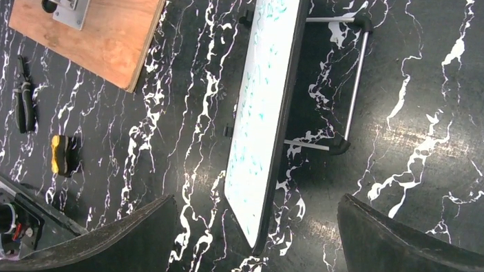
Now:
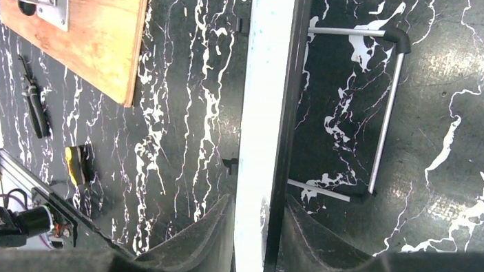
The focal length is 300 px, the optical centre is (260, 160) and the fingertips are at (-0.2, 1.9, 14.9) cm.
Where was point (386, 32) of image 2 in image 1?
[355, 18]
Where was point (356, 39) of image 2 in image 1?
[334, 25]
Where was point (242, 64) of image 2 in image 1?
[242, 49]
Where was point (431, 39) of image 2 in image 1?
[386, 24]
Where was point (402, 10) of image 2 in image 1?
[366, 6]
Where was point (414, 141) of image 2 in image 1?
[378, 96]
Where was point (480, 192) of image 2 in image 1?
[427, 130]
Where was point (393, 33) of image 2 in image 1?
[360, 18]
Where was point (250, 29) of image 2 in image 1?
[253, 19]
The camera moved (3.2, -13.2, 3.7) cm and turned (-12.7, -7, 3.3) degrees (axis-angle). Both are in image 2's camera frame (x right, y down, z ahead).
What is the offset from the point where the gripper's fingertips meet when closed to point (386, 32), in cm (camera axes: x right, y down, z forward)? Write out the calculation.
Match in image 1: (355, 18)
Lens distortion: small
Corrected for the turn = (355, 18) rotated by (12.7, 7, -3.3) degrees = (403, -93)
Shift in y = -93 − 32 = -125 px
Pixels from centre = -93 − 160 = -253 px
Depth = (focal length × move down − pixels from centre × move ahead) / shift = (300 × (-13.2) − (-253) × 3.7) / (-125) = (-3960 − (-936.1)) / (-125) = -3023.9 / (-125) = 24.2 cm
Right of the camera ≈ 10.3 cm
Down from the camera ≈ -10.5 cm
Offset = (right, down, depth) − fingertips = (10.3, -10.5, 24.2) − (-0.2, 1.9, 14.9) = (10.5, -12.4, 9.3) cm
Would closing now pinch that exact spot? no
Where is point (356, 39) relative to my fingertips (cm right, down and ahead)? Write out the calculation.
Match in image 1: (334, 25)
Lens distortion: small
Corrected for the turn = (334, 25) rotated by (12.7, 7, -3.3) degrees = (377, -80)
Shift in y = -80 − 39 = -119 px
Pixels from centre = -80 − 160 = -240 px
Depth = (focal length × move down − pixels from centre × move ahead) / shift = (300 × (-13.2) − (-240) × 3.7) / (-119) = (-3960 − (-888)) / (-119) = -3072 / (-119) = 25.8 cm
Right of the camera ≈ 8.4 cm
Down from the camera ≈ -10.5 cm
Offset = (right, down, depth) − fingertips = (8.4, -10.5, 25.8) − (-0.2, 1.9, 14.9) = (8.6, -12.4, 10.9) cm
Would closing now pinch that exact spot? no
